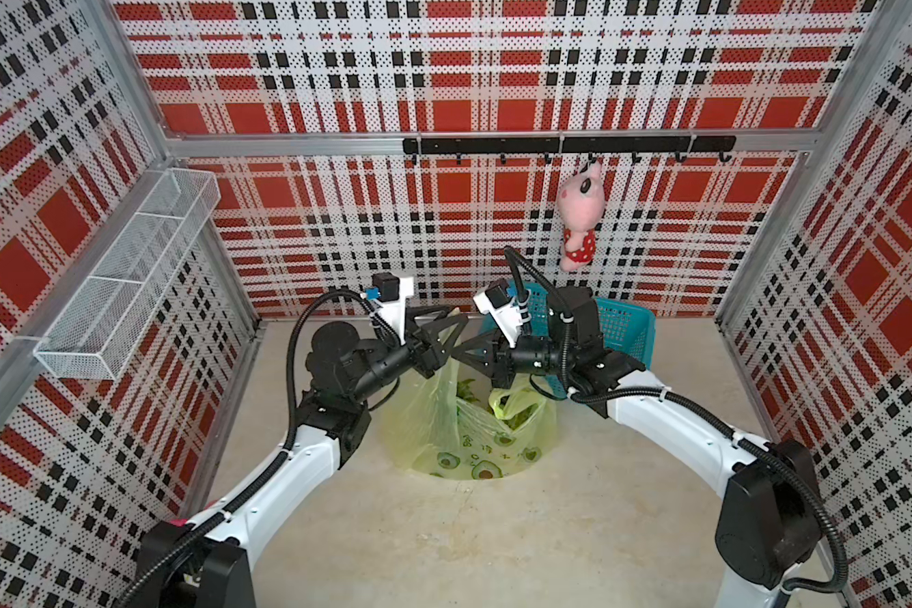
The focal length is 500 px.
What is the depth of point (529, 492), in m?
0.95
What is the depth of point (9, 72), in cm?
62.6
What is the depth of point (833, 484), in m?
0.92
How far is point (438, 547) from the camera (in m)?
0.89
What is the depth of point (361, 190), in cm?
101.4
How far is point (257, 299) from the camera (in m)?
1.24
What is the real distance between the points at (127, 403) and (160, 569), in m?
0.54
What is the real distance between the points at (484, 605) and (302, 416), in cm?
45.3
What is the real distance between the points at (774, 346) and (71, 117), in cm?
133.2
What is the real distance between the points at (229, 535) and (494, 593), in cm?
51.8
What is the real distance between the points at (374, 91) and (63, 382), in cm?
66.0
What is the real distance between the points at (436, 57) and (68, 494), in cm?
86.6
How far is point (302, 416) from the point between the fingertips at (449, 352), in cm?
25.2
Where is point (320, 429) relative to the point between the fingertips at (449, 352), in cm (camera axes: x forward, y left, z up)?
-18.1, 14.8, -9.7
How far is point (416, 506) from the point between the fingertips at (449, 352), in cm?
32.7
